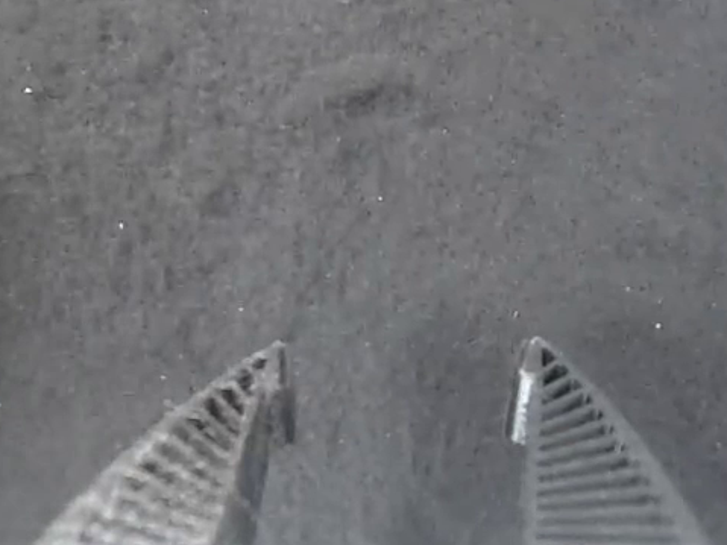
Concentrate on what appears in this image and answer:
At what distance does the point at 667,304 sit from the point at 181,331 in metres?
0.112

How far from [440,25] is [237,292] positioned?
0.084m

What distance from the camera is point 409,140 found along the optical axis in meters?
0.170

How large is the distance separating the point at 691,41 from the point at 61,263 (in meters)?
0.163

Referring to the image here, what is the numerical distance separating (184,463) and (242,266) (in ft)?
0.248

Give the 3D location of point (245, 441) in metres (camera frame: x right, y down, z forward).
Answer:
(-0.018, 0.025, 0.104)

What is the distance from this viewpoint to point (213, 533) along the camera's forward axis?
87mm

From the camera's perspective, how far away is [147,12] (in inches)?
7.33

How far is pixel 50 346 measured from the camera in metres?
0.169

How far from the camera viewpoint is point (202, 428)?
106mm

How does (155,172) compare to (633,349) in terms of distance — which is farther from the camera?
(155,172)

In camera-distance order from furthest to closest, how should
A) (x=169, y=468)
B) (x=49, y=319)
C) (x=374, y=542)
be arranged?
(x=49, y=319)
(x=374, y=542)
(x=169, y=468)

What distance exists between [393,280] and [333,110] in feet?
0.153

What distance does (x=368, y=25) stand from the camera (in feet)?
0.583

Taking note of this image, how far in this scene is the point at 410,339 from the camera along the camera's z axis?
15.9 centimetres

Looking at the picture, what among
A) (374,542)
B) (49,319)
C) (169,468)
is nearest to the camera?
(169,468)

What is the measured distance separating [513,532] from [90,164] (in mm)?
136

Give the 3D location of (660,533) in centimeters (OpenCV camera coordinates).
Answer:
(3.7, 3.2, 8.6)

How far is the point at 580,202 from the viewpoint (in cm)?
16.2

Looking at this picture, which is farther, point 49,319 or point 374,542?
point 49,319

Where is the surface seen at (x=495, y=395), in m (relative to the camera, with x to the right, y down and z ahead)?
(0.030, 0.027, 0.154)

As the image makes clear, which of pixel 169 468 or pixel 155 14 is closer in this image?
pixel 169 468

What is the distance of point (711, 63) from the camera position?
6.51 inches
